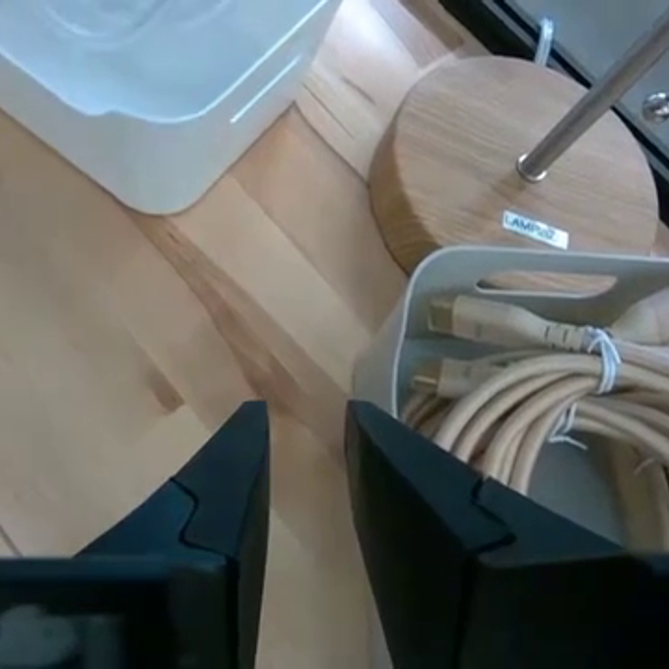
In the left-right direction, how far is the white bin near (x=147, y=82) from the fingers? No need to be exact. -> Left 7 cm.
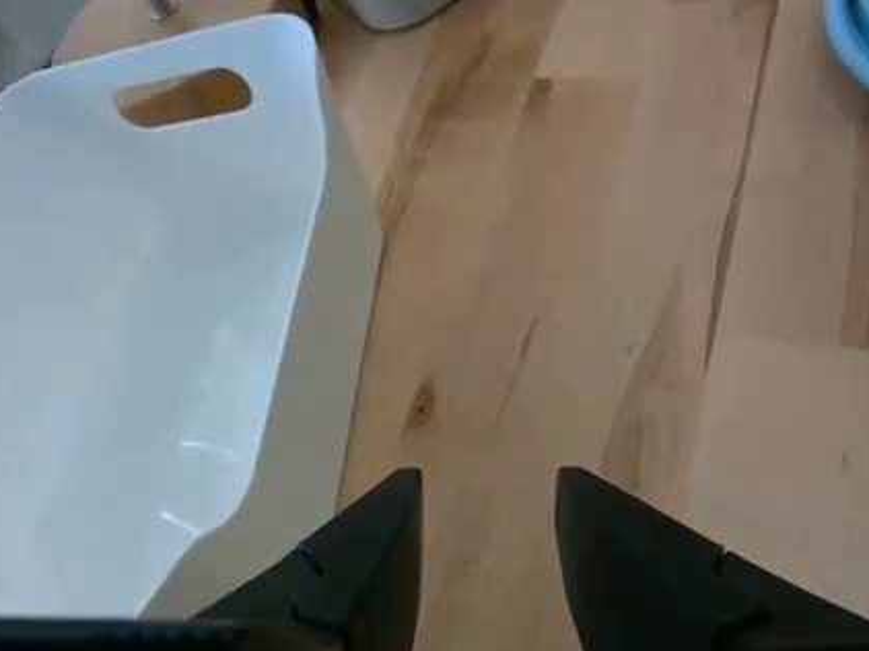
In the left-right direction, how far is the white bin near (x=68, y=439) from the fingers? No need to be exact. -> Left 15 cm.
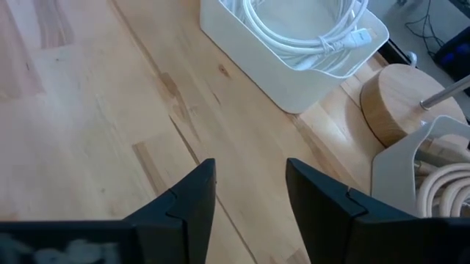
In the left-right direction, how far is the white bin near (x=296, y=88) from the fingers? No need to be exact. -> Right 5 cm.
